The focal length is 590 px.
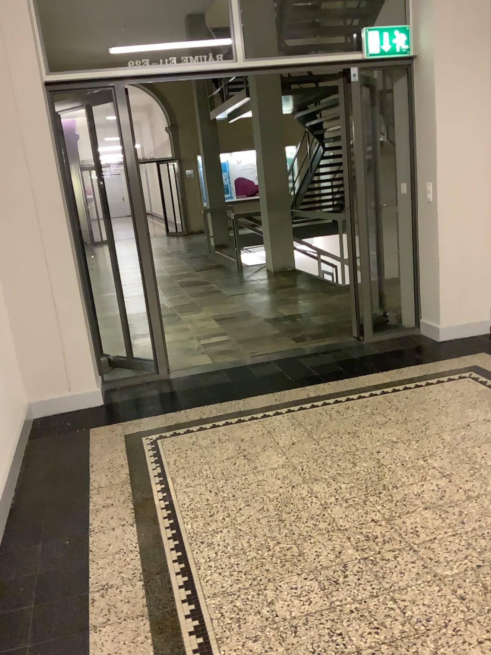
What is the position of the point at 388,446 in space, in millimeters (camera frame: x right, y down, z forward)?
(741, 613, 3062)

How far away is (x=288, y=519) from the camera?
2517 millimetres

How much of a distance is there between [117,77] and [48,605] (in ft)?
10.7

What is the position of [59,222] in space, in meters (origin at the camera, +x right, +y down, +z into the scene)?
(-1.21, -0.68, 3.84)

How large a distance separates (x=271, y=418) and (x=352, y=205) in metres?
2.01

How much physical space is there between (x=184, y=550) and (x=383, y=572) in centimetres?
78

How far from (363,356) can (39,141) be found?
2.68 metres

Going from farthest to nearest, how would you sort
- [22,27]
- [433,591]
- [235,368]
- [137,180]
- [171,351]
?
[171,351], [235,368], [137,180], [22,27], [433,591]

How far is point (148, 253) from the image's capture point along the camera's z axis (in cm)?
436

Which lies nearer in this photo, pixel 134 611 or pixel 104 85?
pixel 134 611

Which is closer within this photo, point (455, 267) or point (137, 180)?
point (137, 180)

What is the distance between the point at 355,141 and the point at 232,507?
3116mm

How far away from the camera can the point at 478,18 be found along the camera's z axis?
4.20 meters

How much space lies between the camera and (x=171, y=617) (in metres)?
2.02

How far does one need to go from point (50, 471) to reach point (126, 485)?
49cm

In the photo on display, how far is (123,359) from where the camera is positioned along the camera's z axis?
16.0 feet

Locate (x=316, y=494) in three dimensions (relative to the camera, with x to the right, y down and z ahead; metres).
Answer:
(0.32, 0.75, 2.69)

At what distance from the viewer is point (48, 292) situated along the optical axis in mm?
3897

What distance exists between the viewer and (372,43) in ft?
14.6

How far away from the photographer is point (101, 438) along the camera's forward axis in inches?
140

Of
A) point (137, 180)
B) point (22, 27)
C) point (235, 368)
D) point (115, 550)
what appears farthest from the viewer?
point (235, 368)

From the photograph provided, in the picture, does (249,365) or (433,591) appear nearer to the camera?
(433,591)

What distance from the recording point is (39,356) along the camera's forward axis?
156 inches
